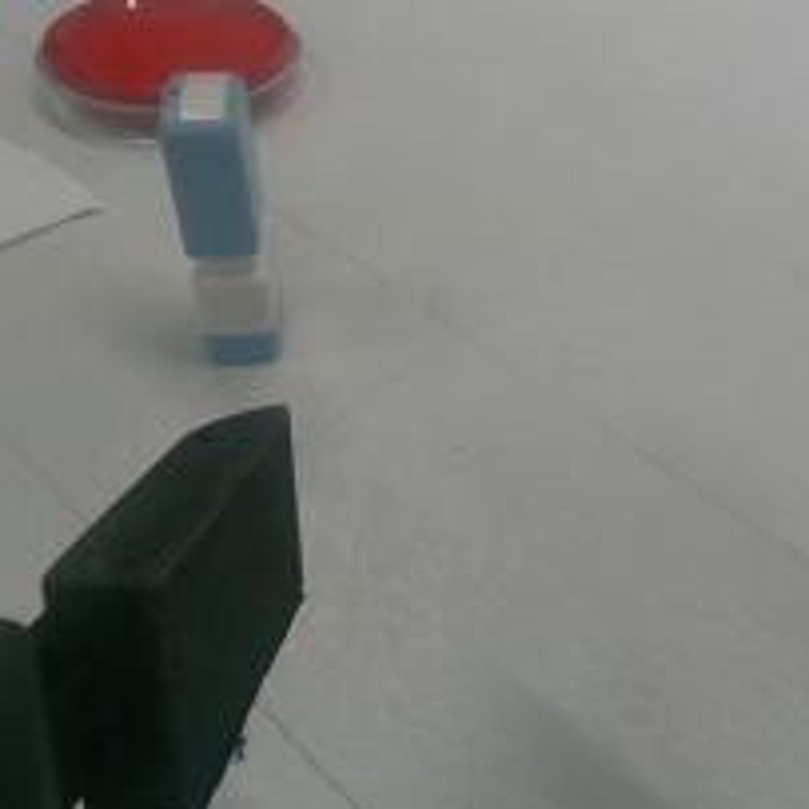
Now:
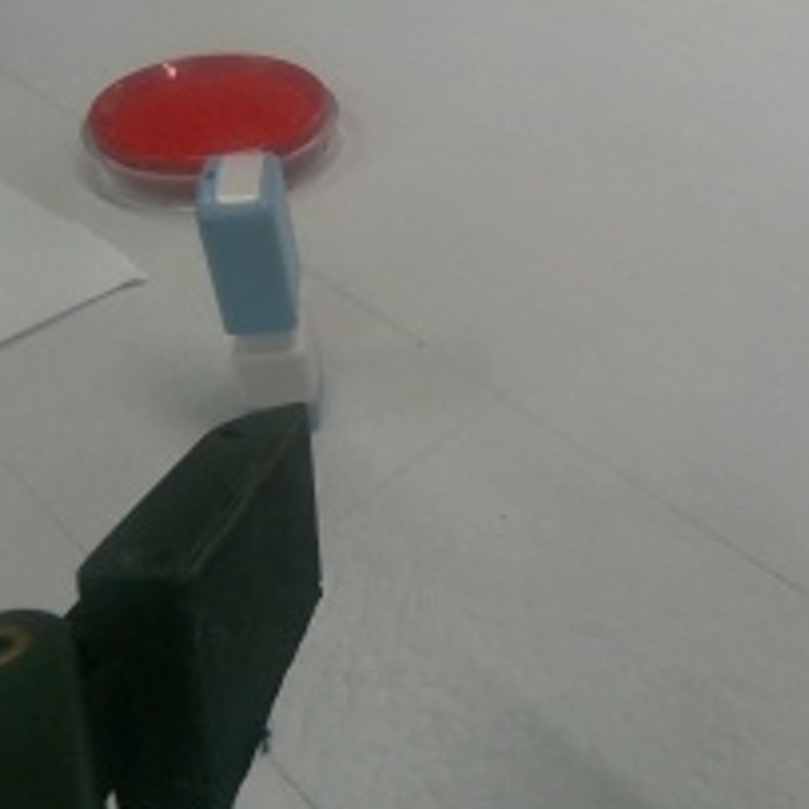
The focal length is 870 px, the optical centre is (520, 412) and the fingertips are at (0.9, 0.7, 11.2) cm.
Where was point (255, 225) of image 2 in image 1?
[220, 144]
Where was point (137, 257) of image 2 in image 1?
[94, 187]
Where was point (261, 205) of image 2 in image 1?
[226, 124]
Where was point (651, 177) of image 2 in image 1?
[617, 131]
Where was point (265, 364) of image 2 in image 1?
[225, 289]
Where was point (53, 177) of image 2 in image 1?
[5, 104]
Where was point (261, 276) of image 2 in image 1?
[224, 198]
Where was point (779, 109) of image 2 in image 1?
[745, 71]
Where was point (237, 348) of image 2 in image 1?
[197, 273]
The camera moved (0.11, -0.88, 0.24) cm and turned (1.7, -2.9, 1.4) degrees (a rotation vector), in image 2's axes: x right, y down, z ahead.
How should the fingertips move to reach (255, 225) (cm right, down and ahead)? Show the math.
In image 1: (220, 144)
Lens distortion: small
Without the rotation = (220, 144) rotated by (-1.7, 2.9, -1.4) degrees = (265, 183)
Parallax in y = 183 - 225 = -42 px
Pixels from centre = 183 - 412 = -229 px
Depth = (focal length · move down - pixels from centre · move ahead) / parallax = (870 · (-0.88) - (-229) · 0.24) / (-42) = (-765.6 - (-54.96)) / (-42) = -710.64 / (-42) = 16.9 cm
Right of the camera = (x - centre x) · depth / focal length = (255 - 520) · 16.9 / 870 = -5.1 cm
Down from the camera = (y - centre y) · depth / focal length = (225 - 412) · 16.9 / 870 = -3.6 cm
From the fingertips = (right, down, depth) - fingertips = (-5.1, -3.6, 16.9) - (0.9, 0.7, 11.2) = (-6.0, -4.3, 5.7) cm
Is that point where the fingertips would close? no
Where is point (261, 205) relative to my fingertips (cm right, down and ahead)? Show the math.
In image 1: (226, 124)
Lens distortion: small
Without the rotation = (226, 124) rotated by (-1.7, 2.9, -1.4) degrees = (270, 163)
Parallax in y = 163 - 205 = -42 px
Pixels from centre = 163 - 412 = -249 px
Depth = (focal length · move down - pixels from centre · move ahead) / parallax = (870 · (-0.88) - (-249) · 0.24) / (-42) = (-765.6 - (-59.76)) / (-42) = -705.84 / (-42) = 16.8 cm
Right of the camera = (x - centre x) · depth / focal length = (261 - 520) · 16.8 / 870 = -5.0 cm
Down from the camera = (y - centre y) · depth / focal length = (205 - 412) · 16.8 / 870 = -4.0 cm
From the fingertips = (right, down, depth) - fingertips = (-5.0, -4.0, 16.8) - (0.9, 0.7, 11.2) = (-5.9, -4.7, 5.6) cm
Is that point where the fingertips would close? no
